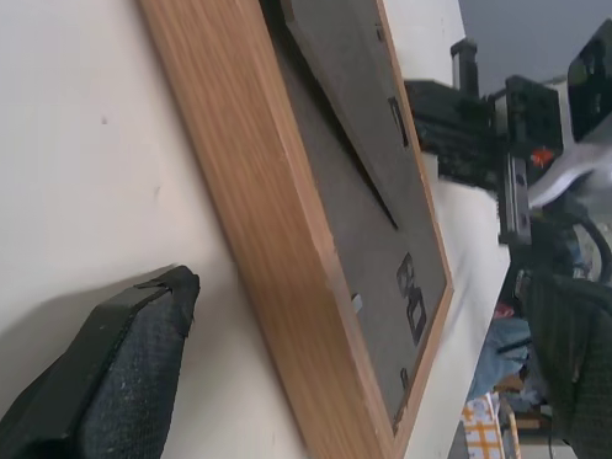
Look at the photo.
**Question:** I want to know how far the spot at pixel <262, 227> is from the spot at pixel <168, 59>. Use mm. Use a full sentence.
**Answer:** The segment joining the spot at pixel <262, 227> and the spot at pixel <168, 59> has a length of 41 mm.

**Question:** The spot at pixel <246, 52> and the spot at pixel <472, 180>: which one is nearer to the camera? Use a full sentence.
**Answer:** Depth-wise, of the spot at pixel <246, 52> and the spot at pixel <472, 180>, the nearer is the spot at pixel <246, 52>.

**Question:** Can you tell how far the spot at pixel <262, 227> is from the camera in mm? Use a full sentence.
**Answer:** The camera is separated from the spot at pixel <262, 227> by 109 mm.

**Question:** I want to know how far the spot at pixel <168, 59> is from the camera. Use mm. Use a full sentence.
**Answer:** The camera sees the spot at pixel <168, 59> at a depth of 103 mm.

